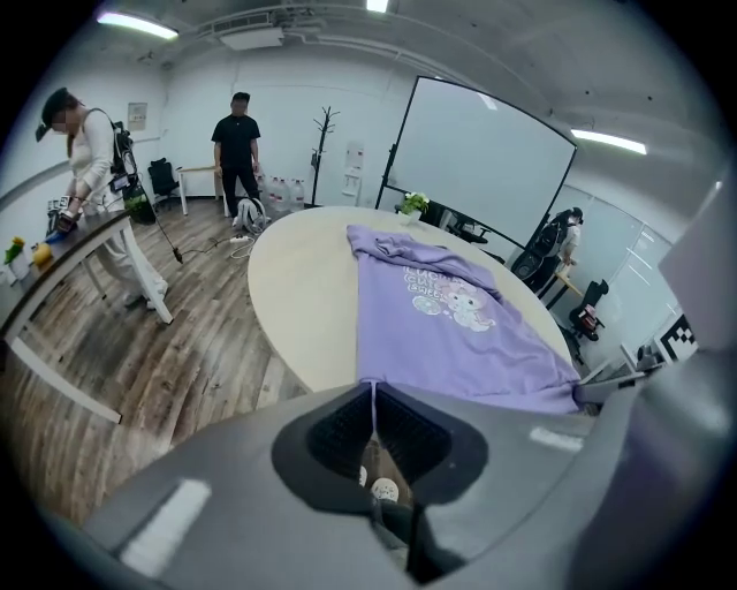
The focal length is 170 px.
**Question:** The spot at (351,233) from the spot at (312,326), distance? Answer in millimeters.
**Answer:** 285 mm.

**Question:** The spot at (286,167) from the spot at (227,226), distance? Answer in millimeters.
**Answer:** 1441 mm.

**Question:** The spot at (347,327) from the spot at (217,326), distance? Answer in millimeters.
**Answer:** 1195 mm.

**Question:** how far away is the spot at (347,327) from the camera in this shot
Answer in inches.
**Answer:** 9.1 in.

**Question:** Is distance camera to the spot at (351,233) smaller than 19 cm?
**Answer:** No.

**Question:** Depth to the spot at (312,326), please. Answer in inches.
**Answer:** 8.5 in.

